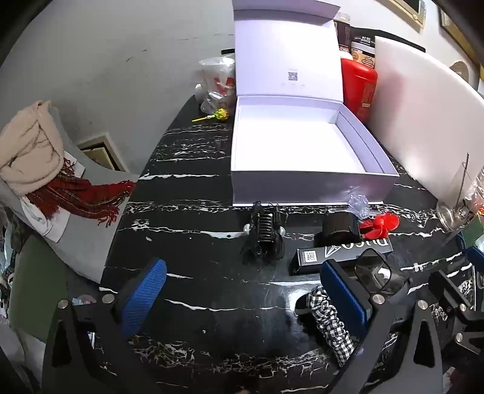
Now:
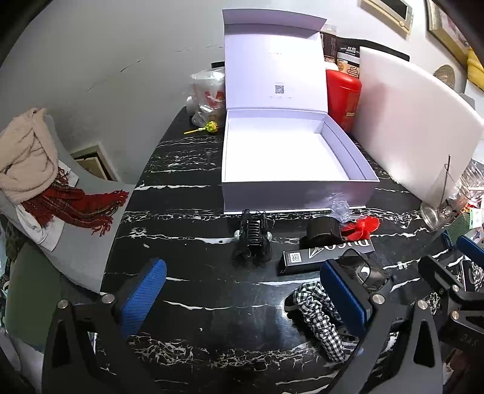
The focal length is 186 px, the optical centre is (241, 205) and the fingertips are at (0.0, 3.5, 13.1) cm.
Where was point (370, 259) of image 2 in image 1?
[388, 259]
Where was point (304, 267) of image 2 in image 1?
[319, 266]
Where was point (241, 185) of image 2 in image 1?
[252, 174]
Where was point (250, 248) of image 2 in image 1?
[260, 244]
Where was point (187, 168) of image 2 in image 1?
[194, 157]
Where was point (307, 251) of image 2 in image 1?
[323, 249]
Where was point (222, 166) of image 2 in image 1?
[232, 153]
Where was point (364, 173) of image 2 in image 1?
[382, 167]
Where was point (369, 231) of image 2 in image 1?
[387, 229]
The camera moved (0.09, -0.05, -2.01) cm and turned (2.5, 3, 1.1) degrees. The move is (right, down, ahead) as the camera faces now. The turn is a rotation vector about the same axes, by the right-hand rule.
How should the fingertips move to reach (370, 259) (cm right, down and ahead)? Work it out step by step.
In image 1: (388, 259)
Lens distortion: too large to triangulate
Depth ≈ 19.9 cm
Right of the camera ≈ 17.5 cm
Down from the camera ≈ 7.3 cm
Offset = (right, down, depth) - fingertips = (17.5, 7.3, 19.9) - (0.0, 3.5, 13.1) = (17.5, 3.8, 6.8) cm
Would the fingertips close on that exact spot? no
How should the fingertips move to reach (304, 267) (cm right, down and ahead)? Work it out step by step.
In image 1: (319, 266)
Lens distortion: too large to triangulate
Depth ≈ 18.5 cm
Right of the camera ≈ 6.8 cm
Down from the camera ≈ 6.7 cm
Offset = (right, down, depth) - fingertips = (6.8, 6.7, 18.5) - (0.0, 3.5, 13.1) = (6.8, 3.2, 5.4) cm
Would the fingertips close on that exact spot? no
